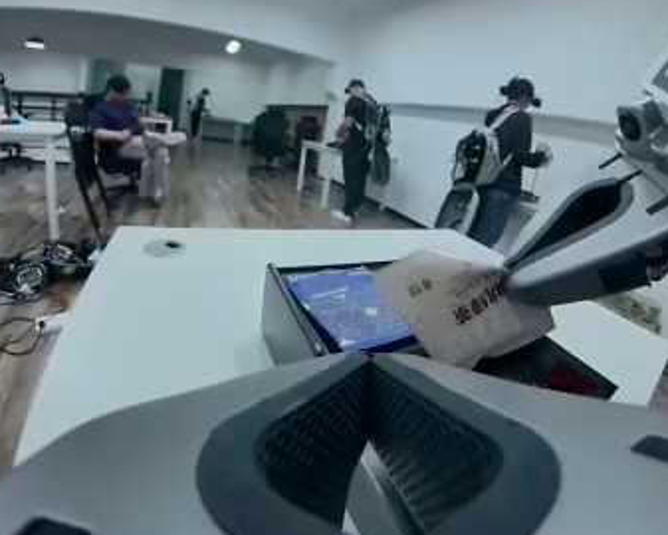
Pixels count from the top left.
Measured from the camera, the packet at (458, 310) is 0.5 feet away.
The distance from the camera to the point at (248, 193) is 11.7 feet.
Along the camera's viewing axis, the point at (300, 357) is 0.7 feet out.
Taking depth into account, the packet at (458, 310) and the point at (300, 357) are 0.4 feet apart.
